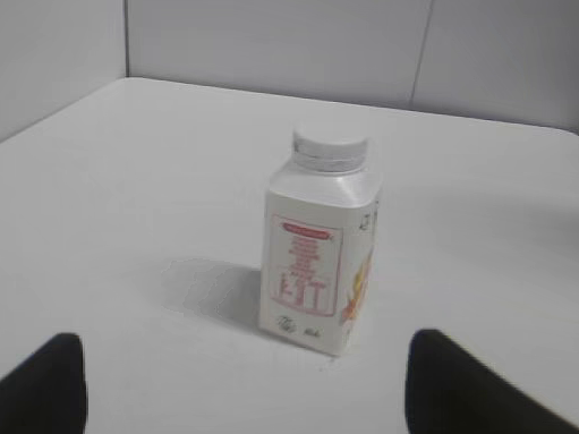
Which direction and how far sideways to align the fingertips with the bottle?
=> Maybe 5cm right.
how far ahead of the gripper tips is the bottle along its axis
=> Estimated 21cm.
